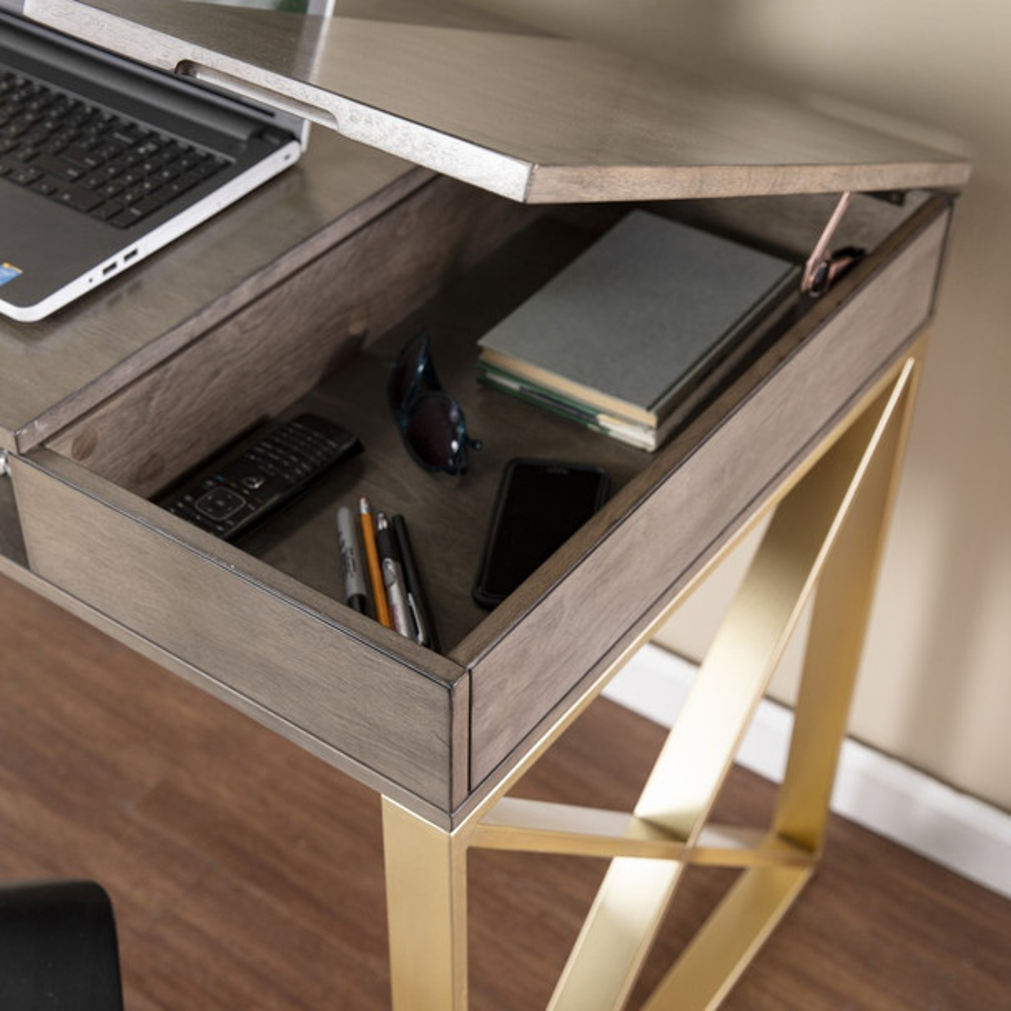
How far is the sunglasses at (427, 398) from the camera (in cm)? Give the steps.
Opposite edges: (400, 350), (464, 474)
Physical size across the line of sight ≈ 9.7 cm
Size in the image = √((464 - 400)² + (474 - 350)²) = 140 px
Focal length ≈ 2370 px
Depth = focal length × physical size / size in the image = 2370 × 9.7 / 140 = 164.2 cm
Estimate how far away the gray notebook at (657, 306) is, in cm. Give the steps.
Opposite edges: (481, 356), (796, 266)
Physical size across the line of sight ≈ 23.8 cm
Size in the image = √((796 - 481)² + (356 - 266)²) = 328 px
Depth = focal length × physical size / size in the image = 2370 × 23.8 / 328 = 172.0 cm
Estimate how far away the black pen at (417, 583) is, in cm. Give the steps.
Opposite edges: (397, 514), (432, 649)
Physical size across the line of sight ≈ 9.1 cm
Size in the image = √((432 - 397)² + (649 - 514)²) = 139 px
Depth = focal length × physical size / size in the image = 2370 × 9.1 / 139 = 155.2 cm
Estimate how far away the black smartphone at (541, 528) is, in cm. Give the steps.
Opposite edges: (472, 599), (604, 472)
Physical size across the line of sight ≈ 12.4 cm
Size in the image = √((604 - 472)² + (599 - 472)²) = 183 px
Depth = focal length × physical size / size in the image = 2370 × 12.4 / 183 = 160.6 cm
